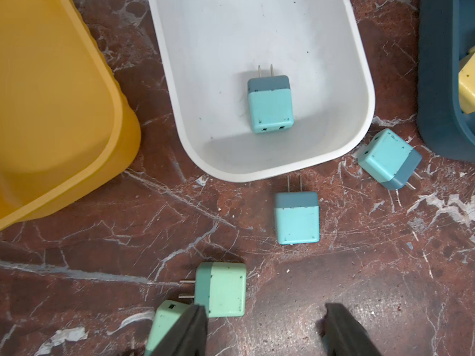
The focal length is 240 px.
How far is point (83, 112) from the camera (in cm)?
24.1
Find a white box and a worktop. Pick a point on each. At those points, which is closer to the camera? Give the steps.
White box: at (364, 89), depth ≈ 20.3 cm
Worktop: at (444, 264), depth ≈ 26.1 cm
Compare the depths: 20.3 < 26.1
Closer: white box
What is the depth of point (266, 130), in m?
0.242
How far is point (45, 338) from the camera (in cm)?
22.5
